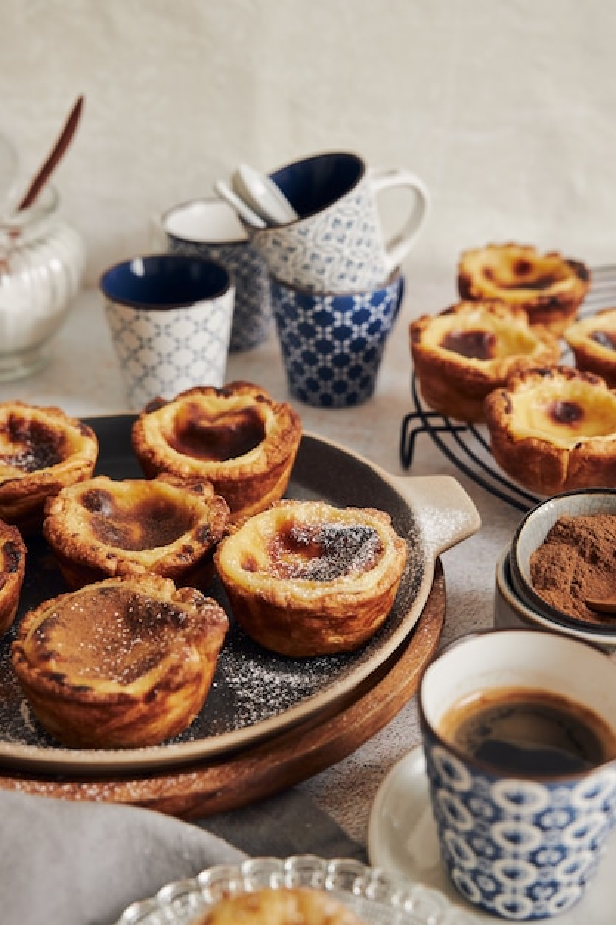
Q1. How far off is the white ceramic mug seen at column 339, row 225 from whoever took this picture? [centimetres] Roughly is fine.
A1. 81 cm

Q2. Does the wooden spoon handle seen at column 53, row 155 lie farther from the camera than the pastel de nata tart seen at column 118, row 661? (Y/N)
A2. Y

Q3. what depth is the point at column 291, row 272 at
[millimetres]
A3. 831 mm

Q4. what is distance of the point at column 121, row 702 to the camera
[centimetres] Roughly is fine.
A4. 61 cm

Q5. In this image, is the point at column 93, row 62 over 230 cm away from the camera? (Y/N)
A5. N

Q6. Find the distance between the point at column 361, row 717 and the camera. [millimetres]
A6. 639 mm

